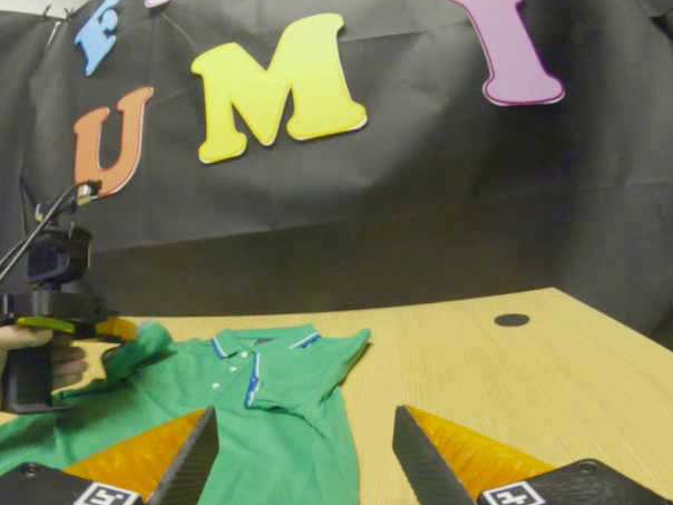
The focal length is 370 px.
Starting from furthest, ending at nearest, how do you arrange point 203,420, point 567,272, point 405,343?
point 567,272, point 405,343, point 203,420

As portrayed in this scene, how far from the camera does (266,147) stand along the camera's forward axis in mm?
635

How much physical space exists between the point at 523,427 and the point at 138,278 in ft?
2.624

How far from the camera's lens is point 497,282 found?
0.614m

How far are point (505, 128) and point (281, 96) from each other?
1.365 feet

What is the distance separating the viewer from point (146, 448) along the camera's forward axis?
0.096m

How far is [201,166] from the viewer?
672 millimetres

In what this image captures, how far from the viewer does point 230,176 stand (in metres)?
0.656

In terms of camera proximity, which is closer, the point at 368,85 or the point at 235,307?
the point at 368,85

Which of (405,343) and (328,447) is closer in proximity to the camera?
(328,447)

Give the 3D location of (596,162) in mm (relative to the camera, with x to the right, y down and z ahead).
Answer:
(469, -182, 492)

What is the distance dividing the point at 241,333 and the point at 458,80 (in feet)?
2.031

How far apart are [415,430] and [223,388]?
0.316 m

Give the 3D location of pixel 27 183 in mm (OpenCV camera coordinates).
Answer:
(-947, -254, 773)

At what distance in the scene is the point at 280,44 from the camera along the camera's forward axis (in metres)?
0.618

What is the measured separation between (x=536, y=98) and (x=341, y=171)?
38.2 cm

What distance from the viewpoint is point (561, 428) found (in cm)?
22.2

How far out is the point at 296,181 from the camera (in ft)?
2.051

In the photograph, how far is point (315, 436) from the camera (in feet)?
0.890

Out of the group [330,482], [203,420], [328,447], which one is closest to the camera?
[203,420]

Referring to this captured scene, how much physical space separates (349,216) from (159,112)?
535 millimetres

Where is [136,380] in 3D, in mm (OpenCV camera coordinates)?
(-261, 193, 390)

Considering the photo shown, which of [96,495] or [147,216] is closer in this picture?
[96,495]
